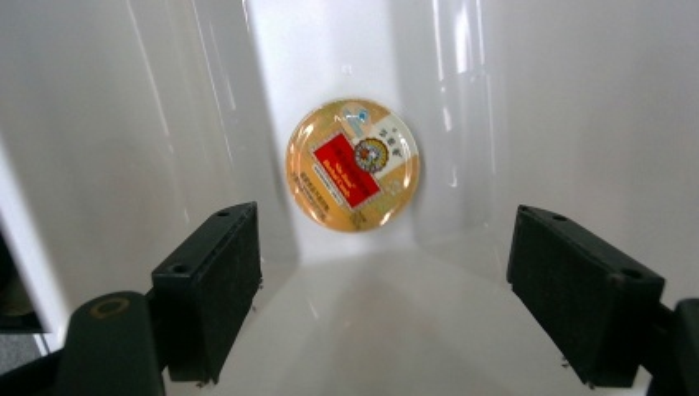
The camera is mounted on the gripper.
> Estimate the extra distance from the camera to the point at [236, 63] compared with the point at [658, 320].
Around 13.3 centimetres
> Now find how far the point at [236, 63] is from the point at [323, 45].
Around 4.9 centimetres
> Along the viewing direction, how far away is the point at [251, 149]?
Around 21.0 centimetres
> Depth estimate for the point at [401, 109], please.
Around 20.6 centimetres
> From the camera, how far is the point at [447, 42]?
Around 19.7 centimetres
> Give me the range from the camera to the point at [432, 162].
Around 21.4 centimetres
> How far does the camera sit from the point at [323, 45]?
Around 19.6 centimetres
